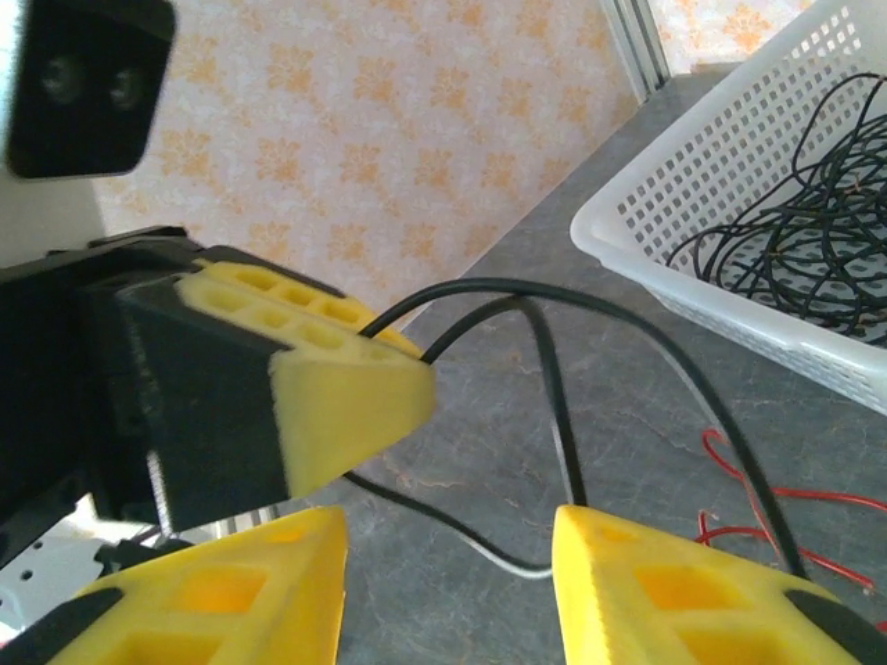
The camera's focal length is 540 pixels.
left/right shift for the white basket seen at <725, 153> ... Right: 218 mm
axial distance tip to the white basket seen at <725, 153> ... 374 mm
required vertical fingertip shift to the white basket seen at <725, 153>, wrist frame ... Up: 11 mm
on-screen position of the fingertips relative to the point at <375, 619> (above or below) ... Above
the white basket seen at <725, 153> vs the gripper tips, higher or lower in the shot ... Higher
